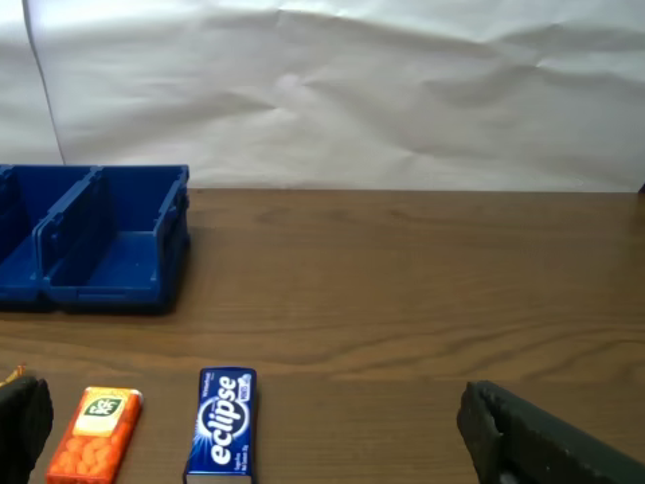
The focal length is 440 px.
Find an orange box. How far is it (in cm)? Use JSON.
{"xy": [96, 438], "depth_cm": 25.7}
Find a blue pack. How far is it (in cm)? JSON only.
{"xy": [222, 451], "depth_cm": 24.4}
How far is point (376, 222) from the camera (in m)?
0.525
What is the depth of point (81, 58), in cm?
51.3
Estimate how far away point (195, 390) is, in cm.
31.0
